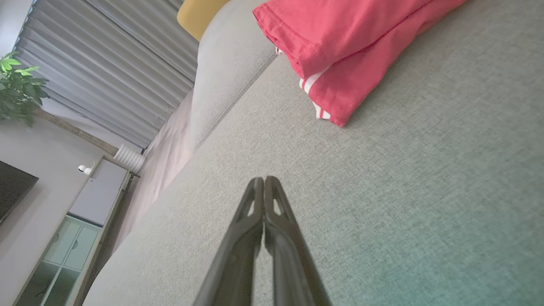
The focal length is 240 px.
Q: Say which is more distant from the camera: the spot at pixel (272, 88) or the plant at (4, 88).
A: The plant at (4, 88).
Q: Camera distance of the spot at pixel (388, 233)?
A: 13 centimeters.
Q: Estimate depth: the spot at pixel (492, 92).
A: 13 centimeters.
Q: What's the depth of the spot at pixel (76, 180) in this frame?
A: 260 centimeters.
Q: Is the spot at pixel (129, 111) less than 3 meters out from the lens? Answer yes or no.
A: No.
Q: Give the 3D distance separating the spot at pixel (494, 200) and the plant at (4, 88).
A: 378 centimeters.
